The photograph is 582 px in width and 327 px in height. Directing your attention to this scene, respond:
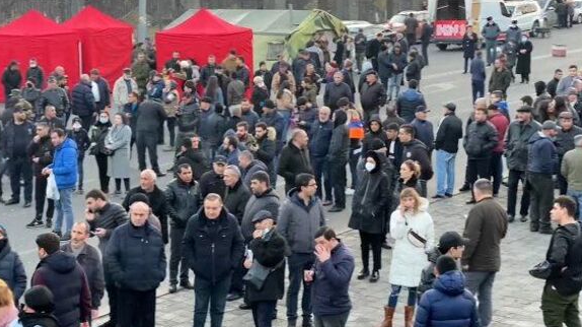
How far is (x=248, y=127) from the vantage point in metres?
16.7

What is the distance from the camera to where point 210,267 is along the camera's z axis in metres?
9.96

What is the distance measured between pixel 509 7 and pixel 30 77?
2453 centimetres

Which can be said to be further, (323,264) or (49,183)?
(49,183)

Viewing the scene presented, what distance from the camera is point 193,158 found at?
14.1m

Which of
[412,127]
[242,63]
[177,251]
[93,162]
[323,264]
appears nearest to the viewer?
[323,264]

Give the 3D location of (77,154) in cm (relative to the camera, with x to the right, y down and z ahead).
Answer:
(-324, -13, 1560)

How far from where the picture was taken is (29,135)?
16.2m

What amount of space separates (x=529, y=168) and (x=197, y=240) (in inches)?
246

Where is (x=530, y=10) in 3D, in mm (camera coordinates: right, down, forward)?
(9983, -6353, 42845)

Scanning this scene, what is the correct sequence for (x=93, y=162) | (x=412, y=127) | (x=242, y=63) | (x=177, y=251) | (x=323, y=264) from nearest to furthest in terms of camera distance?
1. (x=323, y=264)
2. (x=177, y=251)
3. (x=412, y=127)
4. (x=93, y=162)
5. (x=242, y=63)

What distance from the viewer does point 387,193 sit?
40.4ft

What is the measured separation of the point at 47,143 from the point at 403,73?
13651 mm

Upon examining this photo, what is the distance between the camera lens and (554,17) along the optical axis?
47446 mm

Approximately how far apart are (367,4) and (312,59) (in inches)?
1151

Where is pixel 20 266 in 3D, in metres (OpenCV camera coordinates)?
(-2.53, 0.96, 9.61)

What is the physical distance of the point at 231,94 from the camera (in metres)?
21.3

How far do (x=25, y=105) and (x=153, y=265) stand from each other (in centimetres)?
775

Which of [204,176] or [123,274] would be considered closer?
[123,274]

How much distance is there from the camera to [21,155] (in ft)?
53.3

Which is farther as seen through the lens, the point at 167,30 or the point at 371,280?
the point at 167,30

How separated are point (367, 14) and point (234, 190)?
44.0 m

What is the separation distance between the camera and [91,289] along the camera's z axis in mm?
9642
